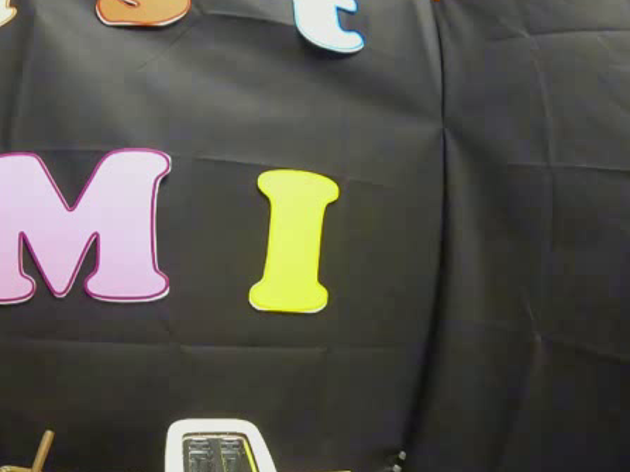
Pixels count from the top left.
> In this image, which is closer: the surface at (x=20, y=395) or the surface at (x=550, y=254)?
the surface at (x=20, y=395)
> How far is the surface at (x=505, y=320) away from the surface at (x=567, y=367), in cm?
approximately 18.0cm
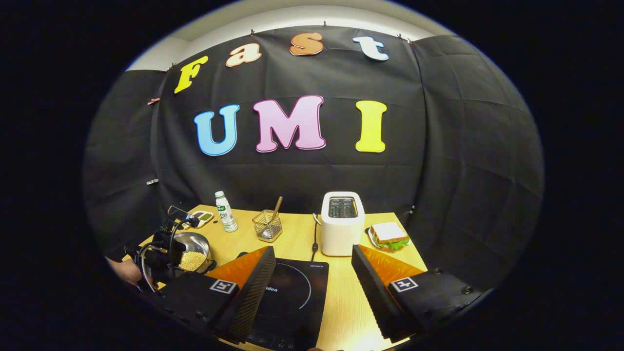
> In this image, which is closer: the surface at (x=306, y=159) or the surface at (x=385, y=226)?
the surface at (x=385, y=226)
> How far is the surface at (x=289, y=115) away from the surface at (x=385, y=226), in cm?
approximately 71.5cm
